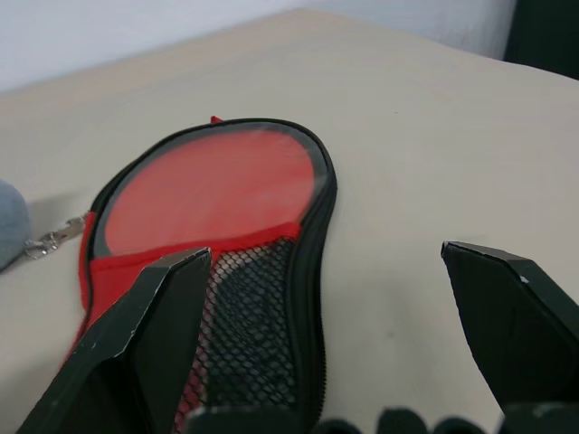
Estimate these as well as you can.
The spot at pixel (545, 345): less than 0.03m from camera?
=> No.
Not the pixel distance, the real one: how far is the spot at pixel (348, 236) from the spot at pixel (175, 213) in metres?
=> 0.110m.
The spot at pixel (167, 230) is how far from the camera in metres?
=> 0.217m.
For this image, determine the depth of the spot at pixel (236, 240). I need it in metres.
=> 0.197m.
